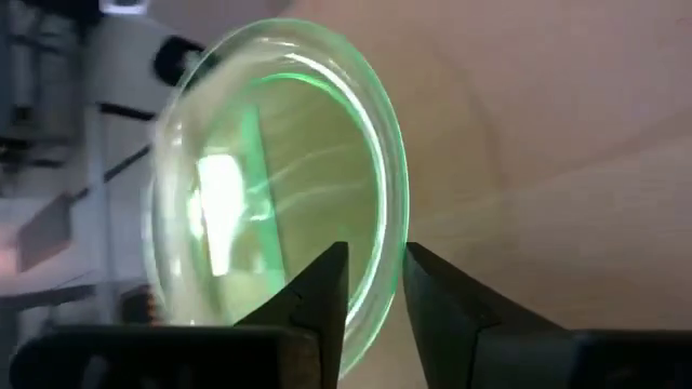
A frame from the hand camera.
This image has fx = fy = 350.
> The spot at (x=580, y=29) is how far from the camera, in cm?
Around 10.0 cm
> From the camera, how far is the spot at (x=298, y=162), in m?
Around 0.162 m
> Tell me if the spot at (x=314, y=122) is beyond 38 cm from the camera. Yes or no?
No
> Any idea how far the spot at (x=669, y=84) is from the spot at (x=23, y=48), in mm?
Around 4285 mm
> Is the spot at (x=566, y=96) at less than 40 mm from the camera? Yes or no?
No
